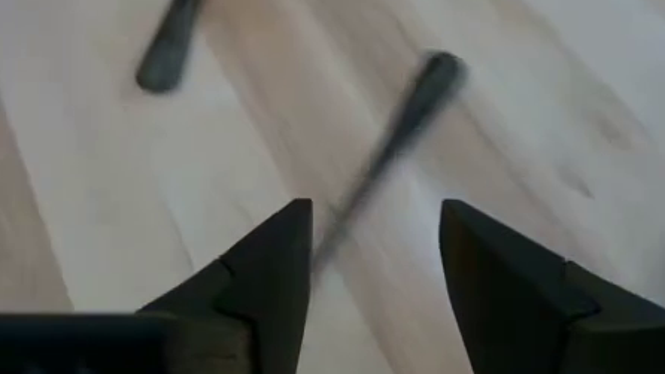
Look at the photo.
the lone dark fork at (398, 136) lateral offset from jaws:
Right: 18 mm.
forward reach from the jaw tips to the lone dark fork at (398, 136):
87 mm.
